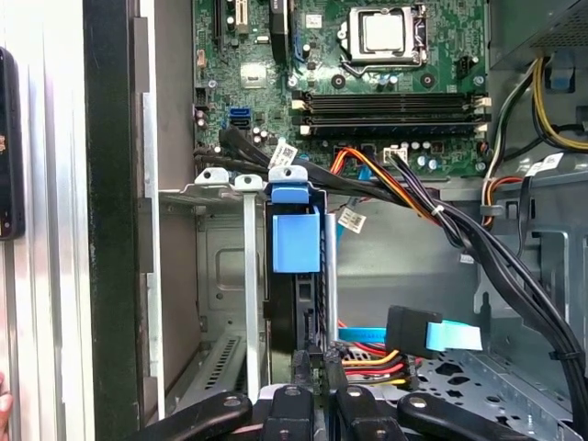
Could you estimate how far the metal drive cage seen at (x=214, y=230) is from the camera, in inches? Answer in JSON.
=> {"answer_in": 12.5}
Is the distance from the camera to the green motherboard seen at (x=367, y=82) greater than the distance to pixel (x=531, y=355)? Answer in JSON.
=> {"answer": true}
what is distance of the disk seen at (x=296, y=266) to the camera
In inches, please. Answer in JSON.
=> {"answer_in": 6.4}
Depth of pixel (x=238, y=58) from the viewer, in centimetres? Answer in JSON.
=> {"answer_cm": 30.2}
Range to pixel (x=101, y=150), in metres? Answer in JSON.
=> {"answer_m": 0.145}
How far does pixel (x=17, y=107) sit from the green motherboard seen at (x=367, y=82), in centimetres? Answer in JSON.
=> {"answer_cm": 30.5}
